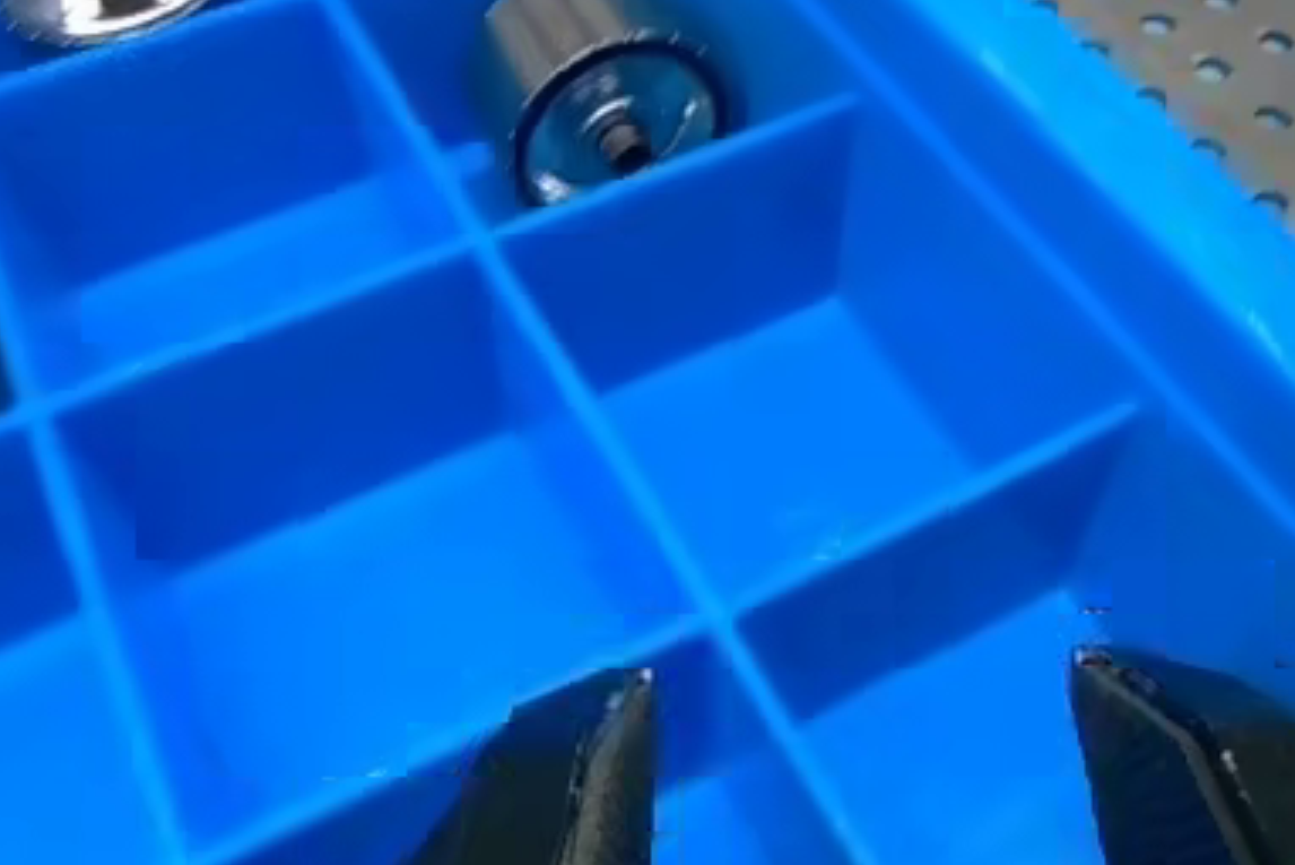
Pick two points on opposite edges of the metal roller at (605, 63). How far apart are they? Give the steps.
Actual size ≈ 3.1 cm
Opposite edges: (486, 115), (692, 26)
Size in the image = √((692 − 486)² + (115 − 26)²) = 224 px
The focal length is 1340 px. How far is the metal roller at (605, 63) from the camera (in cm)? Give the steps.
Distance = focal length × actual size ÷ size in the image = 1340 × 3.1 ÷ 224 = 18.5 cm
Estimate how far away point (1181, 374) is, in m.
0.133
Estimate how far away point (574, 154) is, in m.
0.186
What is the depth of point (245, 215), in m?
0.201
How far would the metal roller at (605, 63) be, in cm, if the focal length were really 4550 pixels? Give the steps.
Distance = focal length × actual size ÷ size in the image = 4550 × 3.1 ÷ 224 = 63.0 cm
